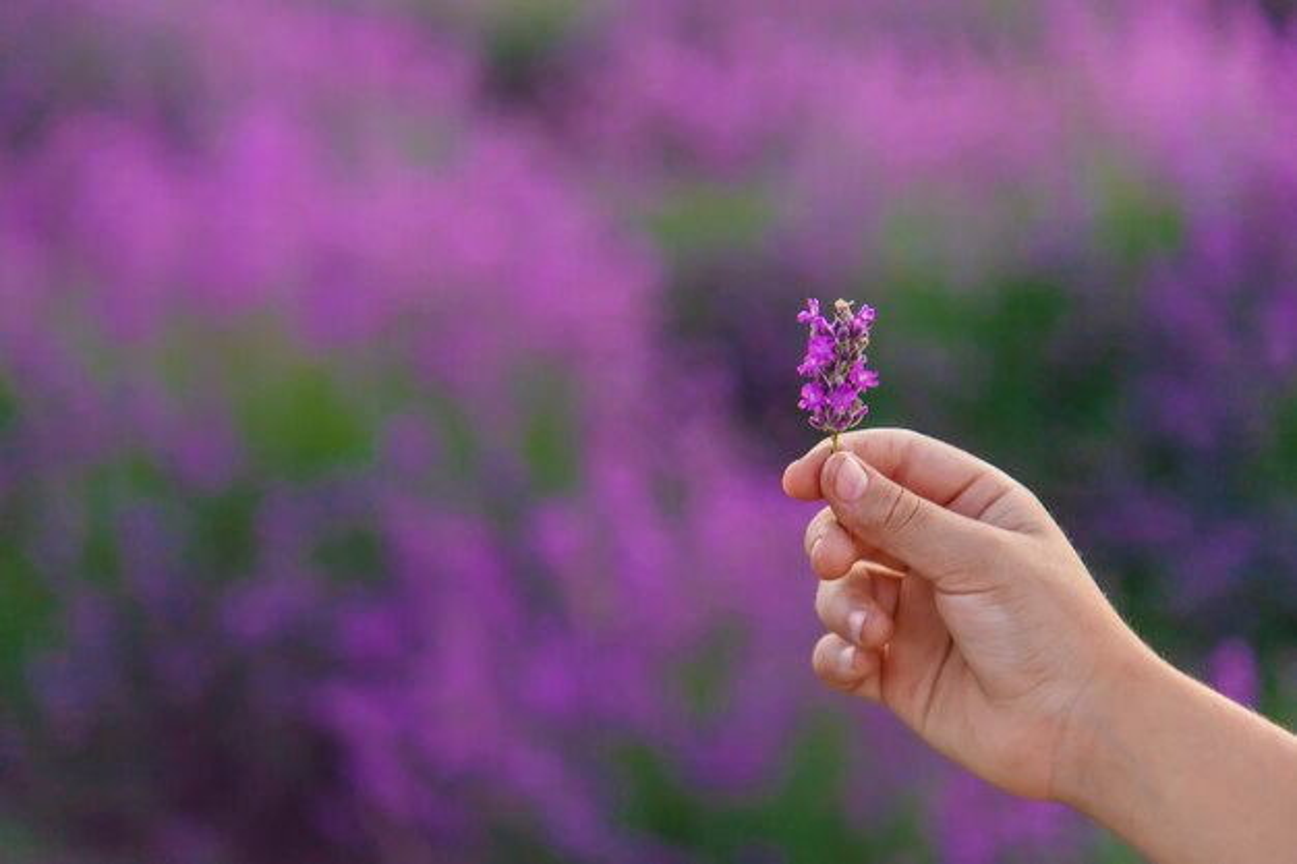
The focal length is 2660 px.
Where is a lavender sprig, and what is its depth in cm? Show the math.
Location: (836, 367)
Edges: (833, 448), (838, 301)
Apparent span = √((838 − 833)² + (448 − 301)²) = 147 px
Actual span ≈ 4.0 cm
Depth = focal length × actual span / apparent span = 2660 × 4.0 / 147 = 72.4 cm
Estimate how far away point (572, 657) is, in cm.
96.9
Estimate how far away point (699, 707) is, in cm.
96.4
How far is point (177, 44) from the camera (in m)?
1.04
